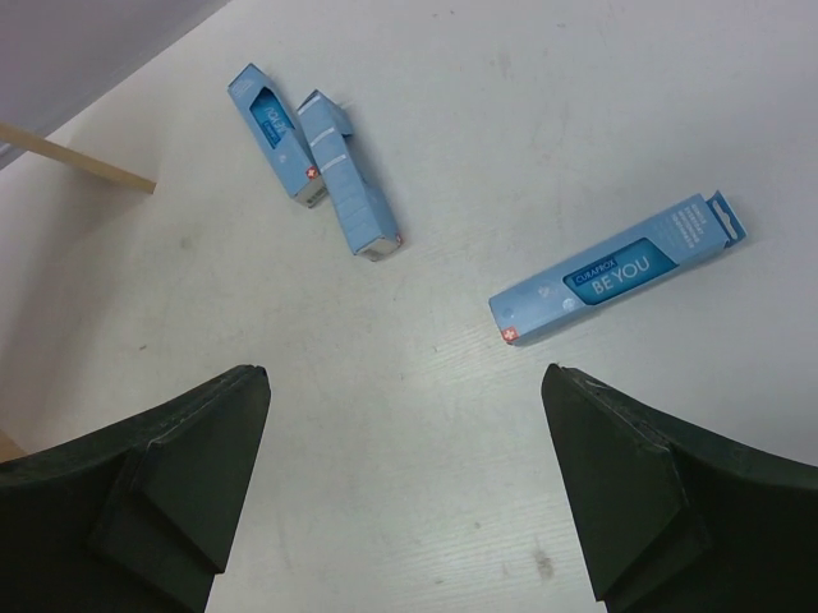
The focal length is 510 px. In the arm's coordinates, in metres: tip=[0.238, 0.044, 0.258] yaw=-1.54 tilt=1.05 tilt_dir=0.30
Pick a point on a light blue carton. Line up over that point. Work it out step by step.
Light blue carton: pixel (367, 222)
Going straight down, the gripper lands at: (541, 368)
Gap right in the picture ≈ -0.133 m
Gap up in the picture ≈ 0.119 m
Picture right, in the arm's axes = (cos(yaw), sin(yaw)) = (cos(-1.54), sin(-1.54)) = (0.031, -1.000)
Picture up, in the arm's axes = (-sin(yaw), cos(yaw)) = (1.000, 0.031)
Move = gap right × picture right + gap up × picture up = -0.133 × (0.031, -1.000) + 0.119 × (1.000, 0.031) = (0.115, 0.137) m
Goal = tip + move = (0.238, 0.044) + (0.115, 0.137) = (0.353, 0.181) m
Length of the move = √(0.115² + 0.137²) = 0.179 m
Lined up before the move (within 0.02 m)? 0.179 ≥ 0.02, so no
